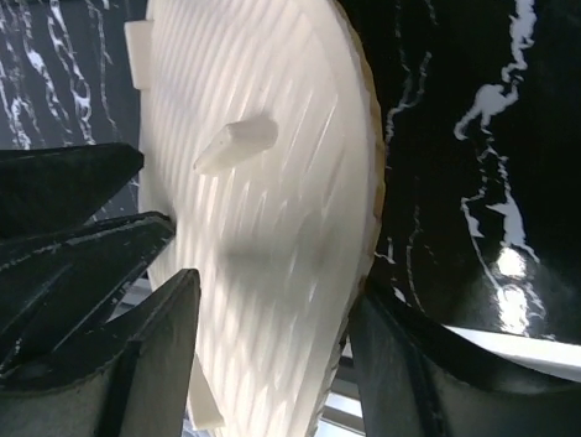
1. Depth to the surface at <289, 112>, please. [metres] No need to be exact. Just the number.
0.13
2. how far away is the surface at <403, 32> from the camera in this shot
[metres] No need to be exact. Just the number.
0.16
3. By how much does the camera's distance to the surface at <467, 115> exceed its distance to the surface at <296, 235>? [metres] No need to be exact. Just the number.
0.03
4. How far away from the viewer does the surface at <230, 112> sit? [metres] No need to be exact. Just the number.
0.15
5. Compute the depth of the surface at <281, 227> in camera coordinates. [metres] No need to be exact. Just the number.
0.13
6. What's the depth of the surface at <279, 280> in this frame? [metres] No need to be exact. Just the number.
0.14
